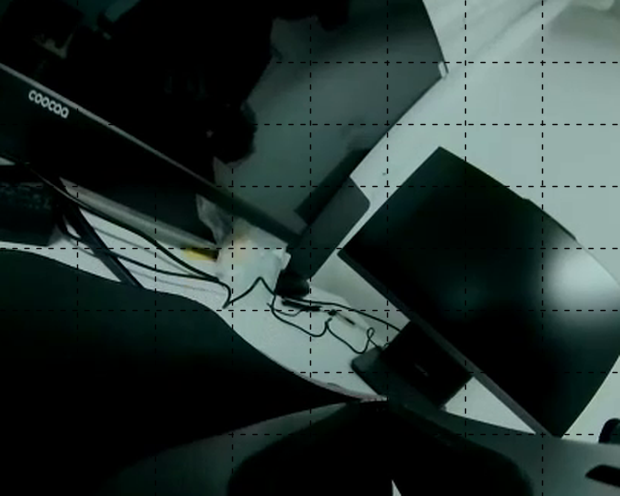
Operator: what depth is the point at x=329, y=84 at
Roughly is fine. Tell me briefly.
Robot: About 242 mm.
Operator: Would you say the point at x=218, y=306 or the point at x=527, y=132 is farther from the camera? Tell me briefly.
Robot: The point at x=527, y=132, I'd say.
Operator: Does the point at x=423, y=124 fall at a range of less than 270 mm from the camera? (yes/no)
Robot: No
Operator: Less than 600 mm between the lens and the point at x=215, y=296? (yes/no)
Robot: Yes
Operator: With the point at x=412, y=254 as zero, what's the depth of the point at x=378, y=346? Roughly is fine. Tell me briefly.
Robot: My estimate is 68 mm.
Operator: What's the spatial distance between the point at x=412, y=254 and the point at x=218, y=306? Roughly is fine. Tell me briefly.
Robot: It's about 314 mm.
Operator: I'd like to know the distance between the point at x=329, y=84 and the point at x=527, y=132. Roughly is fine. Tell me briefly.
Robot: That's roughly 803 mm.
